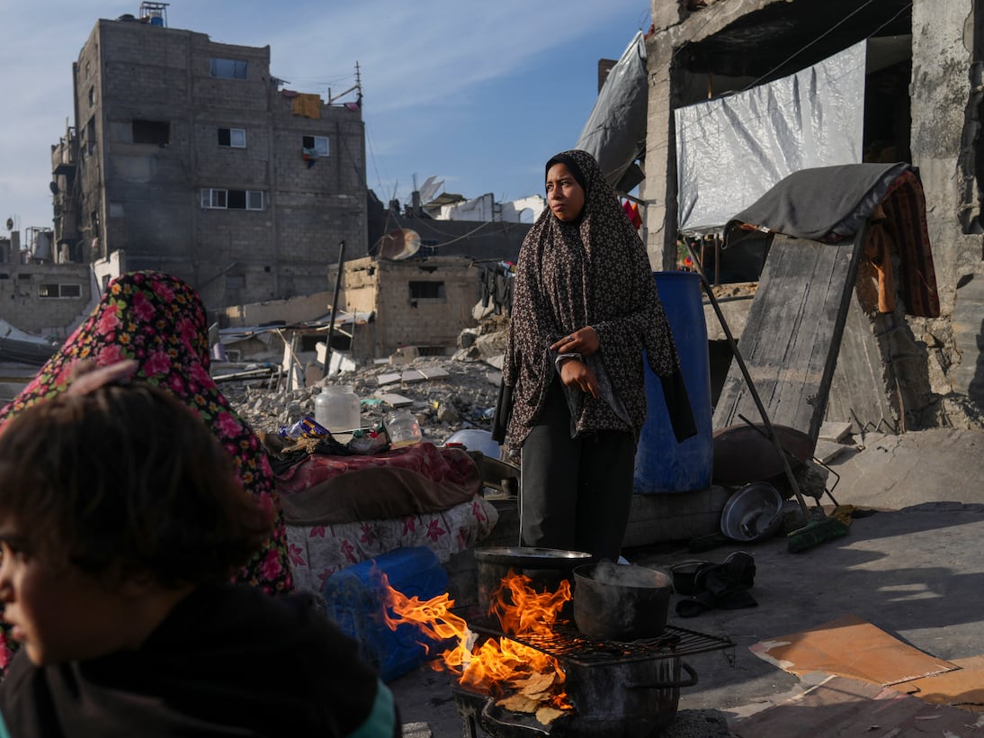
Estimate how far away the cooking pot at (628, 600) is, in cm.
267.6
